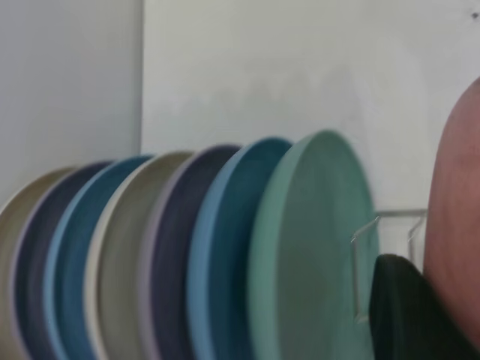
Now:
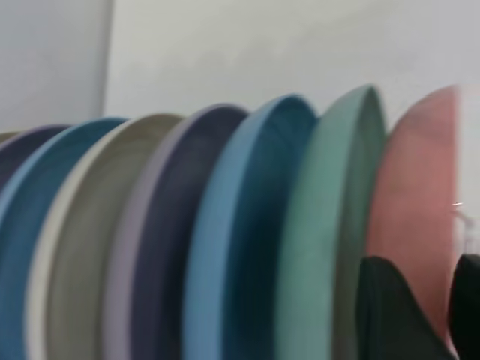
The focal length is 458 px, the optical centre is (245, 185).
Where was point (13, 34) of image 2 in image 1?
[70, 81]
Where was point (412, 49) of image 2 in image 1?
[393, 81]
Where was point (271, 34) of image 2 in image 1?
[276, 70]
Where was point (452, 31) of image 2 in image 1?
[427, 64]
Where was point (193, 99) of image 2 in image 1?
[215, 126]
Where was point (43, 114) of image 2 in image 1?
[95, 143]
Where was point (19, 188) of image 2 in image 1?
[74, 212]
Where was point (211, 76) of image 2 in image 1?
[228, 107]
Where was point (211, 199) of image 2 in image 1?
[200, 221]
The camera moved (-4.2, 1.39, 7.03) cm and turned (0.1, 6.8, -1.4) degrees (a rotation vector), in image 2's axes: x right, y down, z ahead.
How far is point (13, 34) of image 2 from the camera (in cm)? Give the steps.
Match in image 1: (70, 81)
Lens distortion: small
With the camera's turn undone = (70, 81) rotated by (-0.1, -6.8, 1.4) degrees = (7, 71)
Shift in y = 71 − 34 = 37 px
Pixels from centre = 71 − 185 = -114 px
Depth = (focal length × move down − pixels from centre × move ahead) / shift = (458 × 1.39 − (-114) × 7.03) / 37 = (636.62 − (-801.42)) / 37 = 1438.04 / 37 = 38.9 cm
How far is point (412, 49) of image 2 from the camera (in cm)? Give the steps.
Match in image 1: (393, 81)
Lens distortion: small
With the camera's turn undone = (393, 81) rotated by (-0.1, -6.8, 1.4) degrees = (337, 88)
Shift in x = 337 − 412 = -75 px
Pixels from centre = 337 − 245 = 92 px
Depth = (focal length × move right − pixels from centre × move ahead) / shift = (458 × (-4.2) − 92 × 7.03) / (-75) = (-1923.6 − 646.76) / (-75) = -2570.36 / (-75) = 34.3 cm
